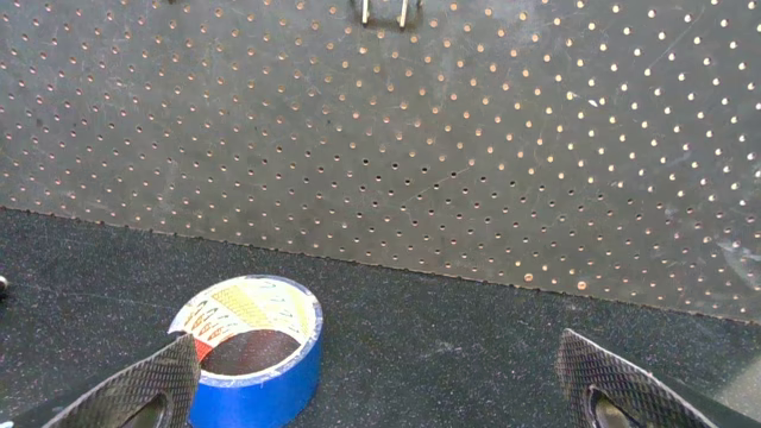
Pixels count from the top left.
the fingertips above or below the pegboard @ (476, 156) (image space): below
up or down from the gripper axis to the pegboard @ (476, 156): down
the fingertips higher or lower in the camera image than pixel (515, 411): higher
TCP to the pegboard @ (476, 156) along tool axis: 24.2 cm
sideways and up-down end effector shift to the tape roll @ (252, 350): 9.4 cm left; 14.4 cm down
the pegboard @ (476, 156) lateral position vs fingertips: 7.8 cm right
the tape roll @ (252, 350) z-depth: 28.1 cm
